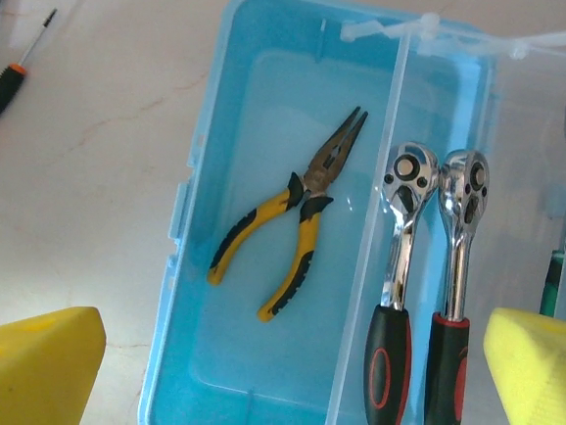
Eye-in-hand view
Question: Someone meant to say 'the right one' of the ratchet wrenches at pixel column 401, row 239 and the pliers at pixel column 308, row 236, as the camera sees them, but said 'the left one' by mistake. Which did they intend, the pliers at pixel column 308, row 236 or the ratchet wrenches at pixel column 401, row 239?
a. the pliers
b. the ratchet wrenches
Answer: b

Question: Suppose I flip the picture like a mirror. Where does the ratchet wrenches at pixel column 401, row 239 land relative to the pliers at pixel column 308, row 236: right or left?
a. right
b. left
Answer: b

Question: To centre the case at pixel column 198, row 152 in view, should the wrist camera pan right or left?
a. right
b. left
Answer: b

